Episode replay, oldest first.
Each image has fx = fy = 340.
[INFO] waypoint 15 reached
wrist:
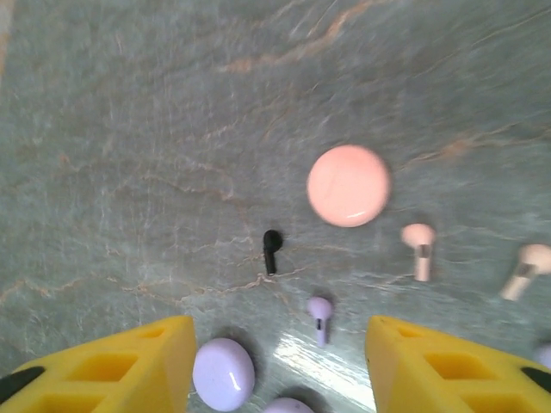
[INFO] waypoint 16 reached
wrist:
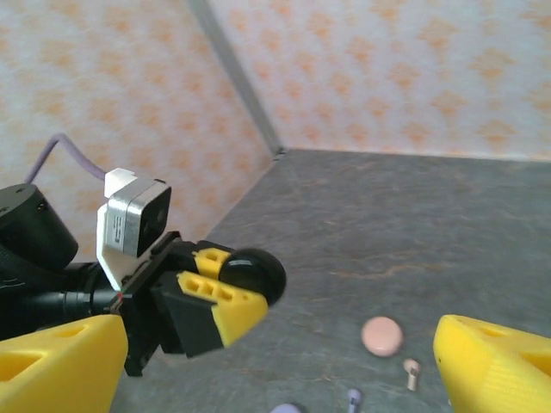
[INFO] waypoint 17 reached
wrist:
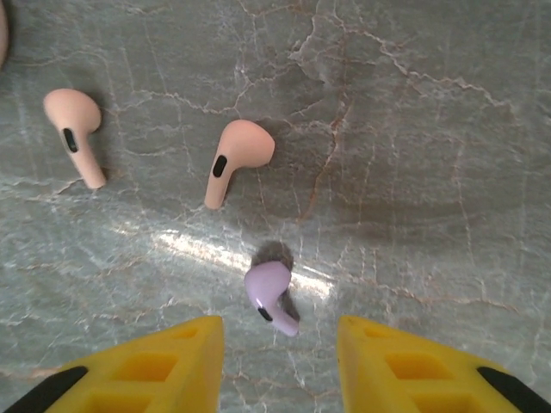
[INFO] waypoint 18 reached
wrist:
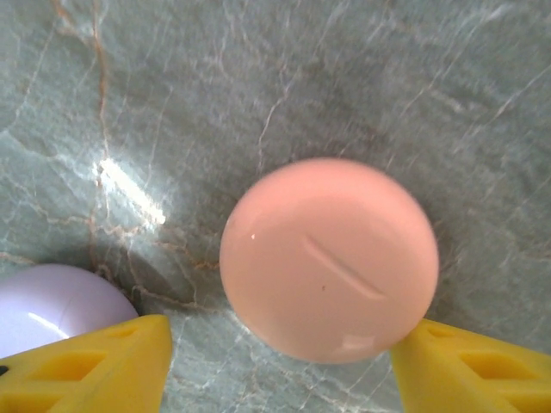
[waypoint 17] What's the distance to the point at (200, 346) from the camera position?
7.2 centimetres

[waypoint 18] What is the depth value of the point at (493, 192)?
8.1 centimetres

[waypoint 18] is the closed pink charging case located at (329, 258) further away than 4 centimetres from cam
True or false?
True

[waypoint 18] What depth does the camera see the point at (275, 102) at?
8.1 centimetres

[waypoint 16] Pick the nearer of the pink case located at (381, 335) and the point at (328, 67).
The pink case located at (381, 335)

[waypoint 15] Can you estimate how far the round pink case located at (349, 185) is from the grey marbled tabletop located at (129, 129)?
22.6 centimetres

